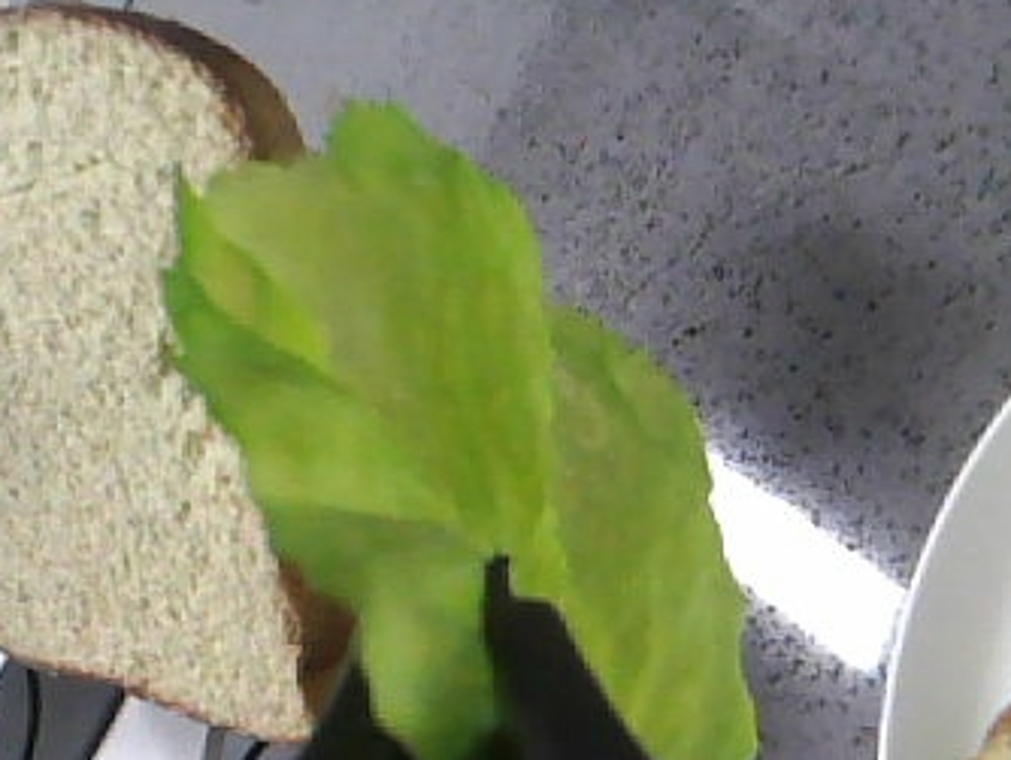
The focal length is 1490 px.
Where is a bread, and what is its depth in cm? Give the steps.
Pixel: (98, 543)
Endpoints: (68, 9), (128, 688)
Apparent size = √((128 - 68)² + (688 - 9)²) = 682 px
Real size ≈ 13.8 cm
Distance = focal length × real size / apparent size = 1490 × 13.8 / 682 = 30.1 cm
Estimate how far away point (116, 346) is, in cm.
28.9
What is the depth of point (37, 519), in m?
0.312
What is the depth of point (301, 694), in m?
0.286
